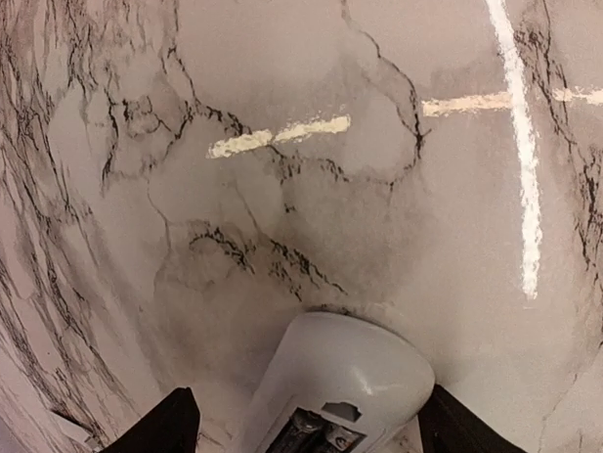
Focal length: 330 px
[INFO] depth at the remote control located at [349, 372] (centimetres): 8
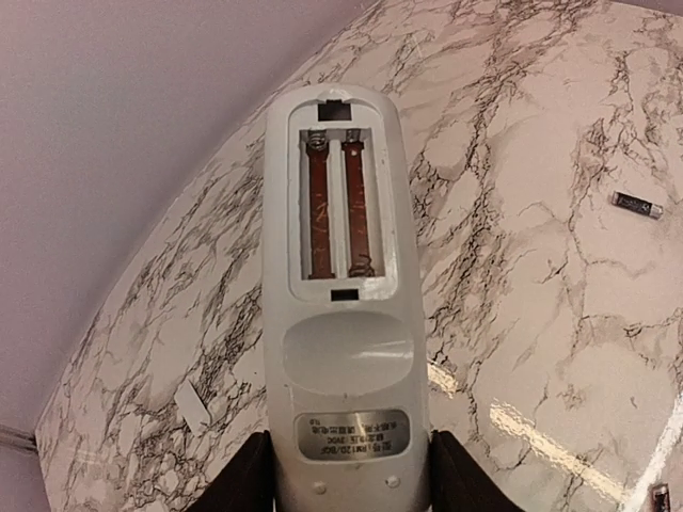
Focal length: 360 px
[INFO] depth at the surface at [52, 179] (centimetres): 39
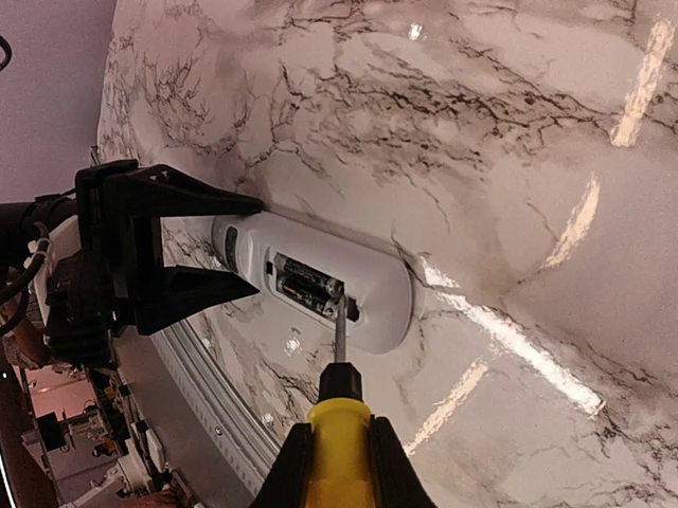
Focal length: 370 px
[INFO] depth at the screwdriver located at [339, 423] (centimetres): 9
